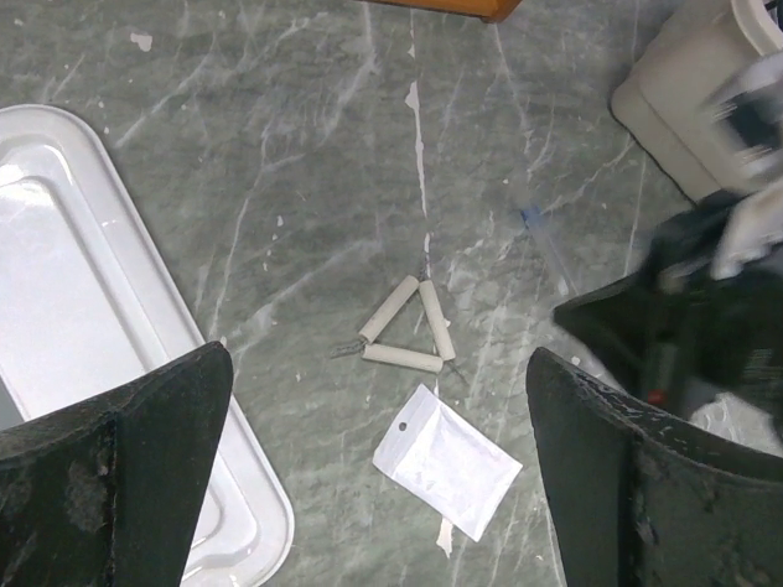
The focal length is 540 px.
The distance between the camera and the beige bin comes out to 33.4 cm.
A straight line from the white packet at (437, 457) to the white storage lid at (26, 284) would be 25.6 cm long.
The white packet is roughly 5.6 cm across.
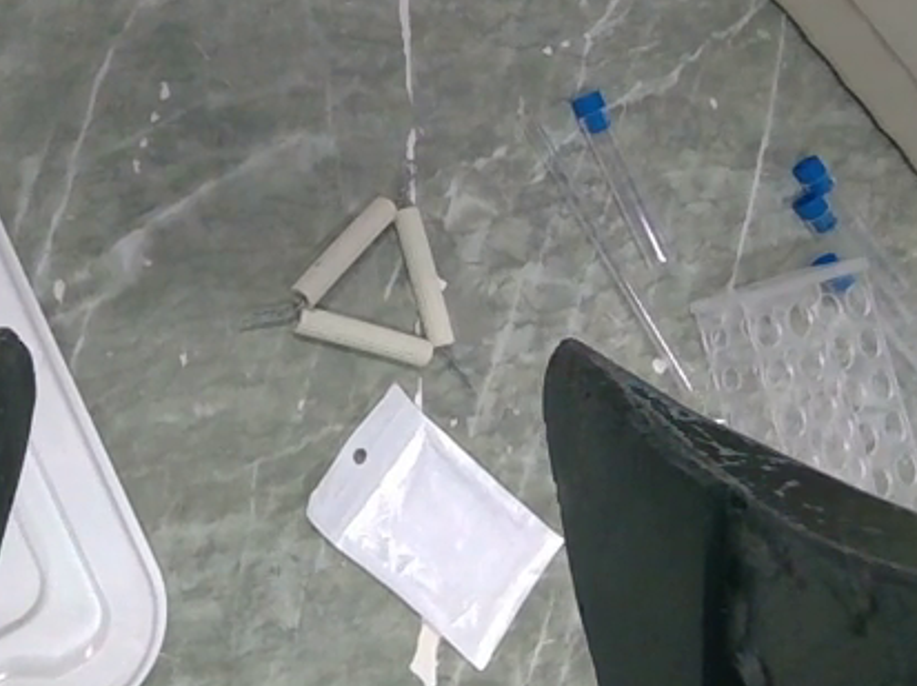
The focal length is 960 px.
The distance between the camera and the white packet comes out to 35.5 cm.
